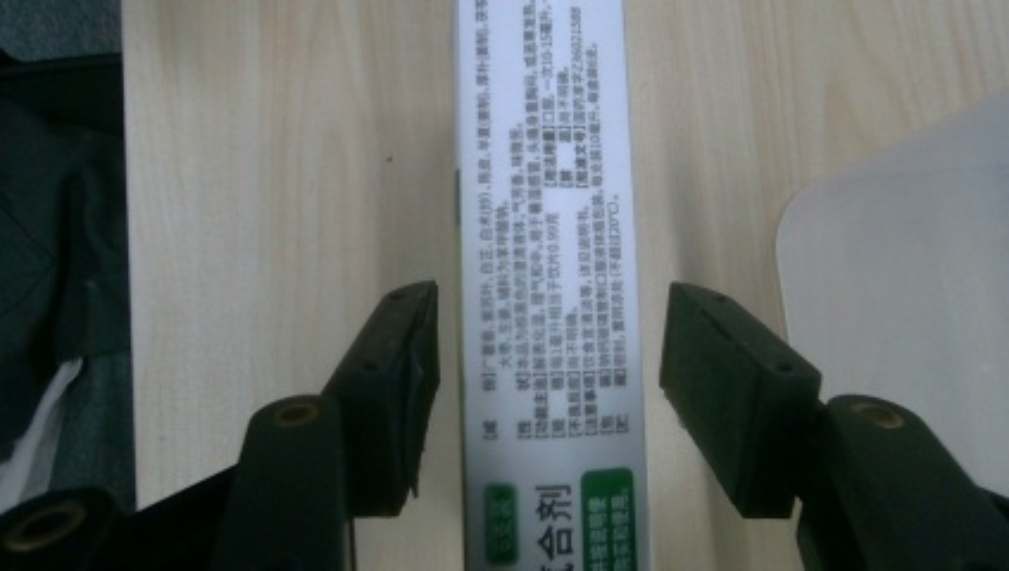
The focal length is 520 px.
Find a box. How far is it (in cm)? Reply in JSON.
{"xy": [541, 239], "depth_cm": 7.6}
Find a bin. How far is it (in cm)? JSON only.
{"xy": [903, 274], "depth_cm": 18.3}
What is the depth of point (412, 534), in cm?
16.7
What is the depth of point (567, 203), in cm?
7.7
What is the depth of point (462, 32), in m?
0.077
